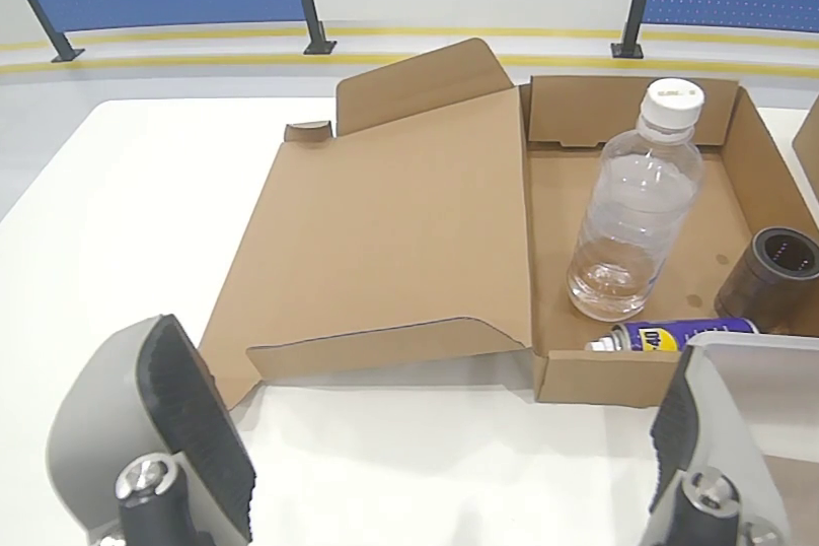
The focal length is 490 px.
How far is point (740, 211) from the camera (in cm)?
45.1
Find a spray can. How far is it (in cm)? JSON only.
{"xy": [667, 336], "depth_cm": 33.0}
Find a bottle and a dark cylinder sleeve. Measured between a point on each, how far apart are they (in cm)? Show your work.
Bottle: pixel (653, 168), depth: about 27.9 cm
Dark cylinder sleeve: pixel (779, 262), depth: about 35.2 cm
Offset across the image: about 13.7 cm
Depth offset = 35.2 - 27.9 = 7.3 cm
Total distance = sqrt(offset across the image^2 + depth offset^2) = sqrt(13.7^2 + 7.3^2) = 15.5 cm
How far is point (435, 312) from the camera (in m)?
0.349
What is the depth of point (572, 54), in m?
2.162
